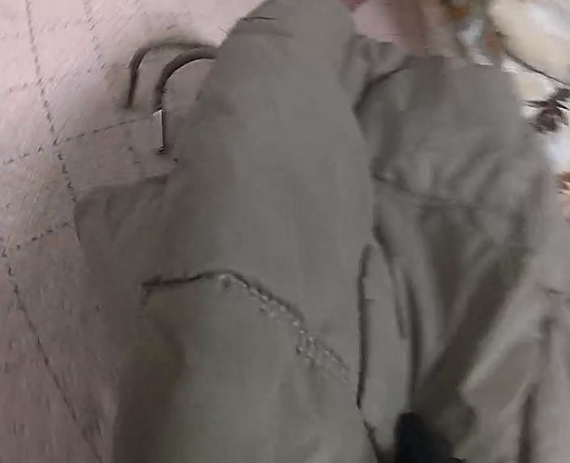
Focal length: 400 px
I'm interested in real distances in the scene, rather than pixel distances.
<question>what is distance between the point at <80, 405> and the point at <41, 350></question>
<answer>About 24 mm.</answer>
<question>what is distance between the point at <404, 42> and the point at <27, 392></question>
<answer>About 434 mm.</answer>
<question>what is distance between the point at <27, 245> and the point at <85, 409></question>
<answer>About 65 mm.</answer>
<question>Please report how much more distance separates the camera from the point at <404, 42> than from the point at <48, 235>.</question>
<answer>About 249 mm.</answer>
